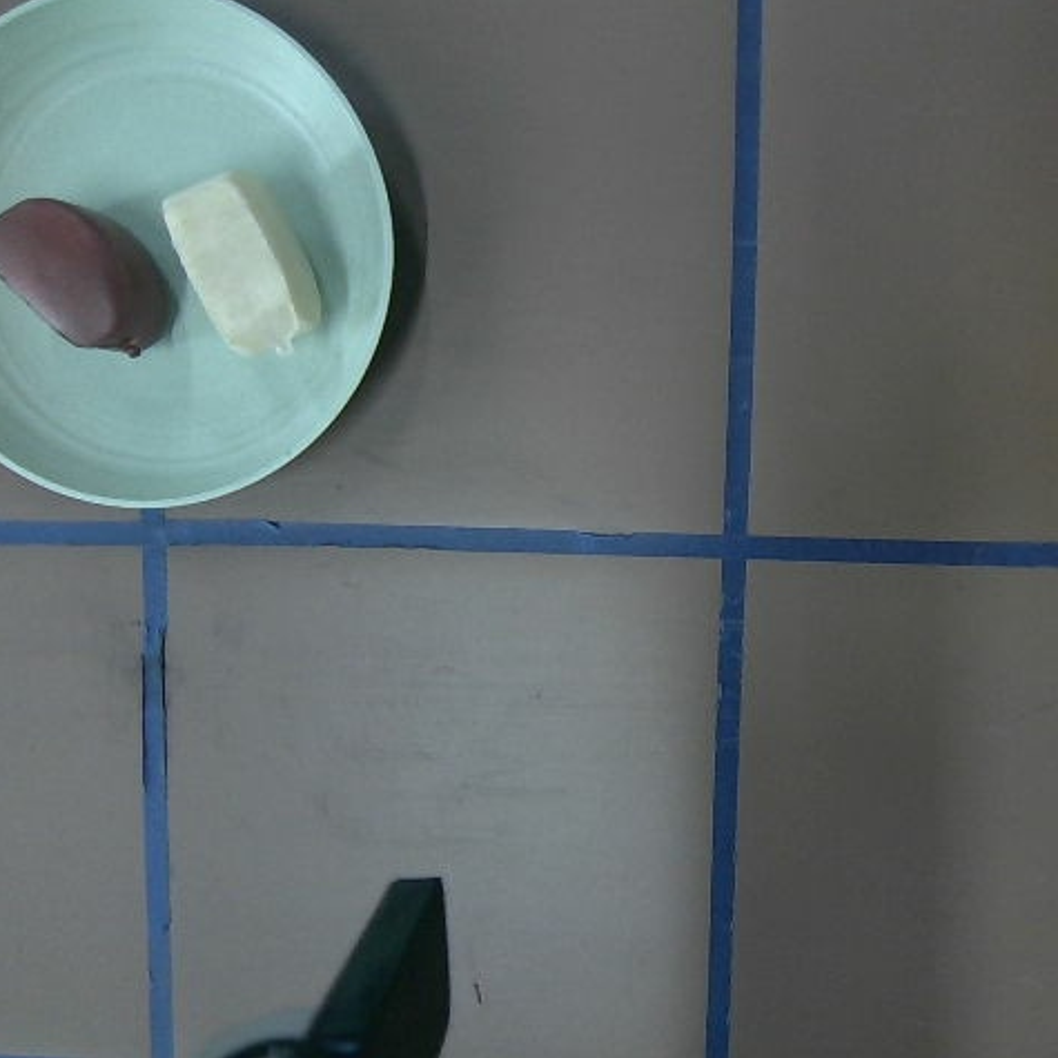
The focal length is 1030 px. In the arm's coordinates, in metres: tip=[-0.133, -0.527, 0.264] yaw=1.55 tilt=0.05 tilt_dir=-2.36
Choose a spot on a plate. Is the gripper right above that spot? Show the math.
Plate: at (101, 101)
Where the gripper would land: (728, 622)
Offset right in the picture ≈ -0.251 m
Offset up in the picture ≈ 0.213 m
Picture right, in the arm's axes = (cos(yaw), sin(yaw)) = (cos(1.55), sin(1.55)) = (0.021, 1.000)
Picture up, in the arm's axes = (-sin(yaw), cos(yaw)) = (-1.000, 0.021)
Move = offset right × picture right + offset up × picture up = -0.251 × (0.021, 1.000) + 0.213 × (-1.000, 0.021) = (-0.218, -0.247) m
New position = tip + move = (-0.133, -0.527) + (-0.218, -0.247) = (-0.351, -0.774) m
Distance to move = √((-0.218)² + (-0.247)²) = 0.329 m
Lined up (within 0.02 m)? 0.329 ≥ 0.02, so no
